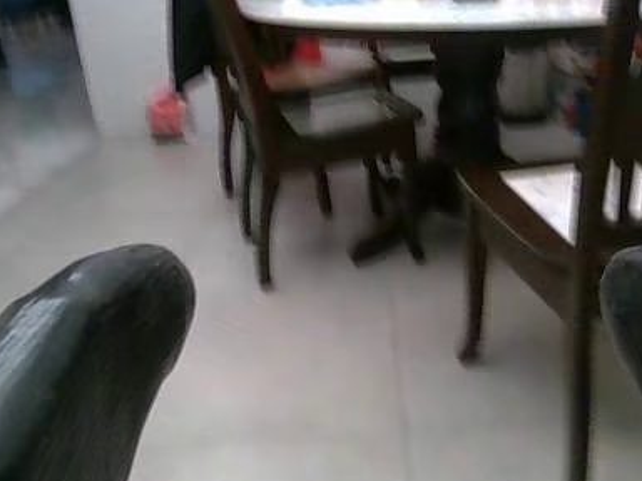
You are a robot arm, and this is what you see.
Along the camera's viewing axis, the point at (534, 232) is 39.5 inches out.
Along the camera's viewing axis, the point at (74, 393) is 2.7 inches out.
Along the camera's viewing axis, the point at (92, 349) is 3.0 inches out.
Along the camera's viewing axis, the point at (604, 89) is 29.2 inches out.
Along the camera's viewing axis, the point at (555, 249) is 37.6 inches out.
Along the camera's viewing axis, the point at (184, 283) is 4.3 inches out.
